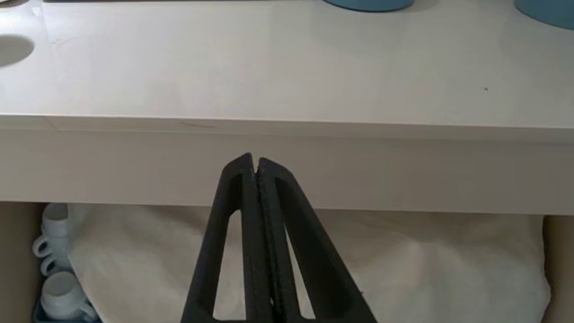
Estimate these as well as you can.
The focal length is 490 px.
> Which one is less deep in the scene, the white cloth at pixel (408, 293) or the surface at (563, 112)?
surface at (563, 112)
> Give an estimate of the distance between the surface at (66, 48) and the white cloth at pixel (408, 293). [cm] Leave out the unit.
53.0
> What distance is the surface at (342, 87) from the camera at, in cm? Leave out the unit.
44.0
> Based on this photo, what's the distance between the surface at (563, 112) and the surface at (342, 87), in cm? Leave out the unit.
17.7
> From where the camera sits, does the surface at (66, 48) lie nearer than the surface at (417, 280)? Yes or no?
Yes
